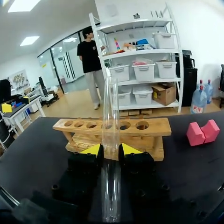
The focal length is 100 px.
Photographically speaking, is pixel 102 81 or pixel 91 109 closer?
pixel 102 81

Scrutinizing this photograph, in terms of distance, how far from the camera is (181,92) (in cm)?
119.2

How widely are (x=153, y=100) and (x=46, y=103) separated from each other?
3803 mm

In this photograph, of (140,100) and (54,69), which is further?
(54,69)

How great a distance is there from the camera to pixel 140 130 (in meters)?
0.141

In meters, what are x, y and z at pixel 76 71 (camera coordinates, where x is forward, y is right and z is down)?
(3.575, -1.451, -1.602)

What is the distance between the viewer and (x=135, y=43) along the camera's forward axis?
1.275m

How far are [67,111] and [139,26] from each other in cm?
248.6

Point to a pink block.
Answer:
(201,133)

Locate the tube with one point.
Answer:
(110, 107)

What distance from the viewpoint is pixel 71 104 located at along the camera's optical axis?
270.8cm

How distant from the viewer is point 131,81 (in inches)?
51.99

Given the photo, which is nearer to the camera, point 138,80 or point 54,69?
point 138,80

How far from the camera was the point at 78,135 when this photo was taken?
269mm

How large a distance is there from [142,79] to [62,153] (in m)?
1.239

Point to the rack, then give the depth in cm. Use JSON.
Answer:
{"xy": [151, 126], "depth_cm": 14.2}

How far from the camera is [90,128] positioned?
0.186 metres

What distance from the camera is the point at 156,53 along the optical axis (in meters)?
1.378

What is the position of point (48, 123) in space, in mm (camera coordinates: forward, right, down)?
(390, -295, 58)

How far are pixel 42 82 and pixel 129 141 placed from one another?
4231mm
